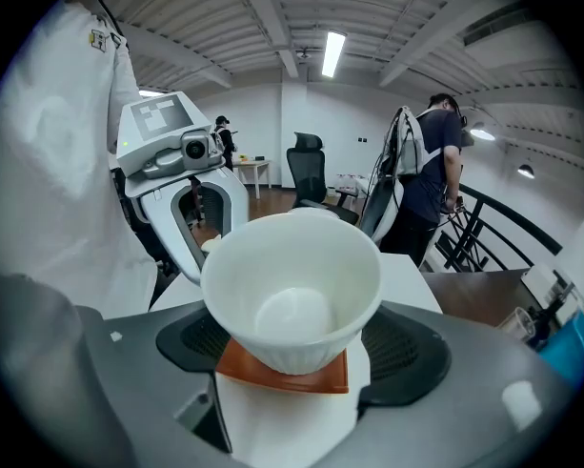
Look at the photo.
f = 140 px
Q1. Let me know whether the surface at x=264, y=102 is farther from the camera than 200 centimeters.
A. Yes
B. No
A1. A

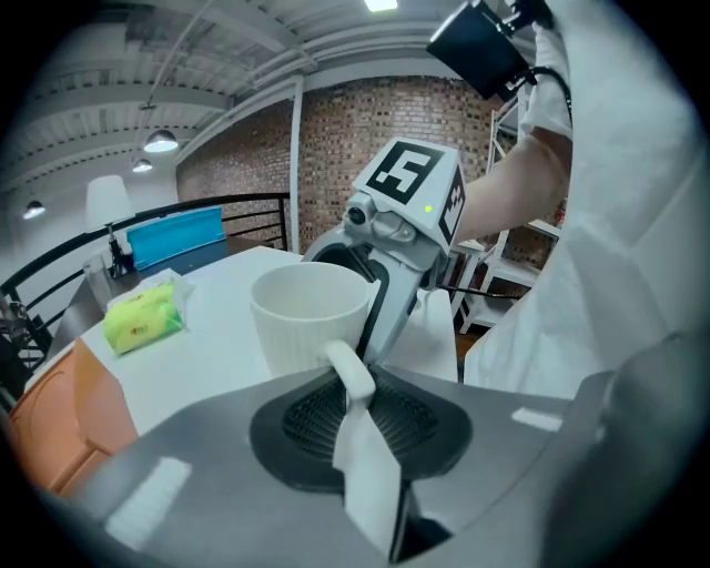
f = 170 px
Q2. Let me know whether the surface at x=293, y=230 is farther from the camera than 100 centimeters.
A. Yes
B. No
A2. A

